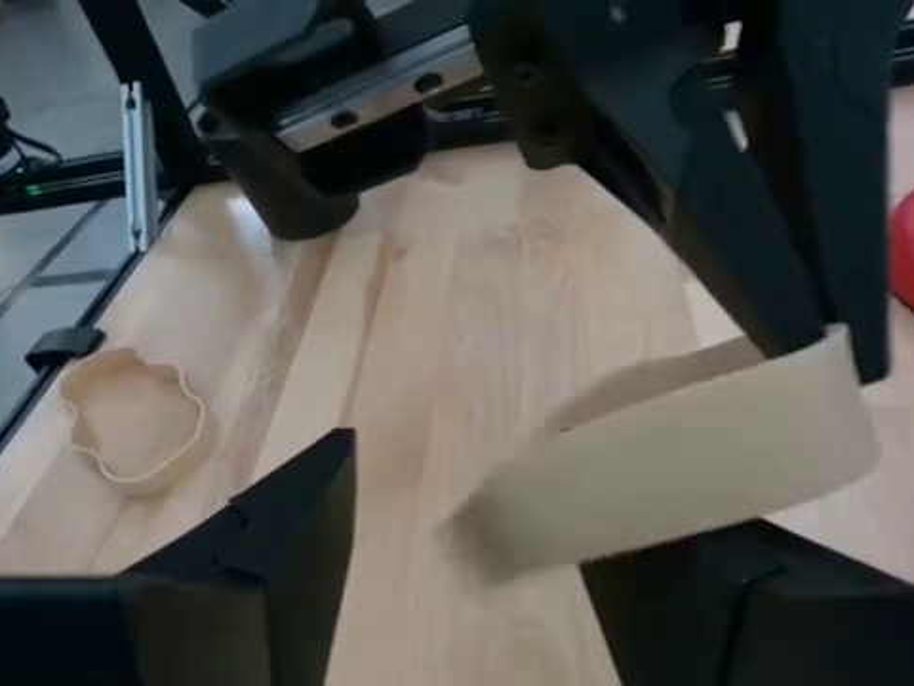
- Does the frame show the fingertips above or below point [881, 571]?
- above
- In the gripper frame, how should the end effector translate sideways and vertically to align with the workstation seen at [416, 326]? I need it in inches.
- 0.1 in right, then 2.7 in down
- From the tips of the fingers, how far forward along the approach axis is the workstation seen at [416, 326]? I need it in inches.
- ~10.7 in
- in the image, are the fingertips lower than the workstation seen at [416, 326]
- yes
